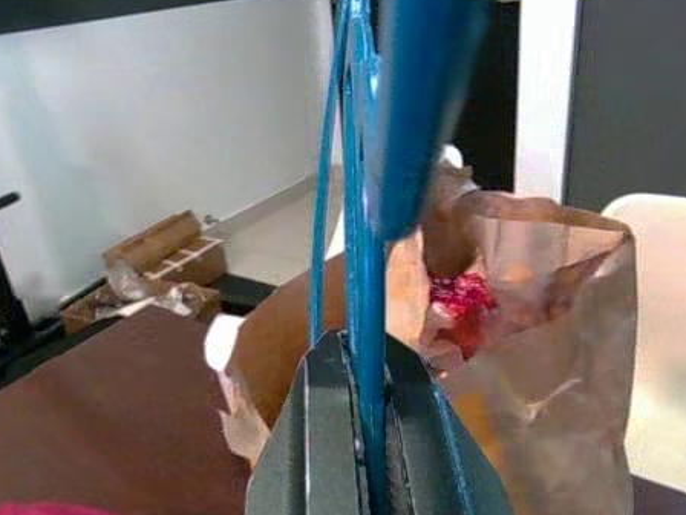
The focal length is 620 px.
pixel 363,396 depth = 8 cm.
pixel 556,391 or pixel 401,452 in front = Pixel 401,452.
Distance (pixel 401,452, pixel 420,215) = 3 cm.
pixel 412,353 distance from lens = 9 cm.
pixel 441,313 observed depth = 29 cm.
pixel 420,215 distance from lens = 6 cm.
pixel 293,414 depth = 9 cm.
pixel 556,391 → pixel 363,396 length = 18 cm.
